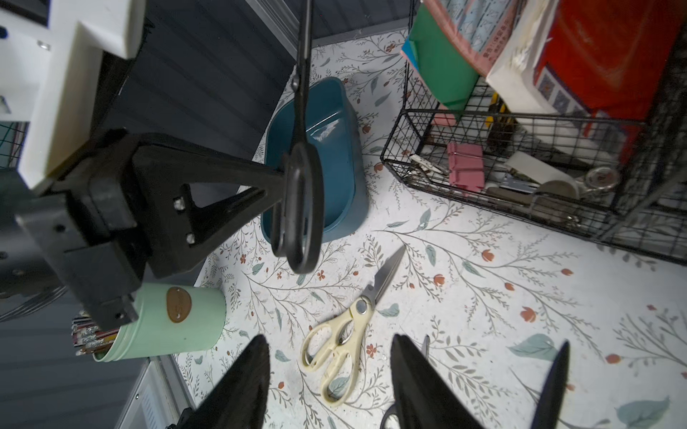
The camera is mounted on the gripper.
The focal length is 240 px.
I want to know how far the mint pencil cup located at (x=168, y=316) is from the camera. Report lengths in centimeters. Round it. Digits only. 37
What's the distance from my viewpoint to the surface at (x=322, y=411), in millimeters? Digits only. 295
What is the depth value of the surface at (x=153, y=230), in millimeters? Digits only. 115
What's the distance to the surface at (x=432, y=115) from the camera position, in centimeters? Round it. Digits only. 33
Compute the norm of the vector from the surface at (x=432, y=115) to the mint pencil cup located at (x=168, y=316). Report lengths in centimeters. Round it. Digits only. 48
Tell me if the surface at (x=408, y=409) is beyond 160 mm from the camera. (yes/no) no
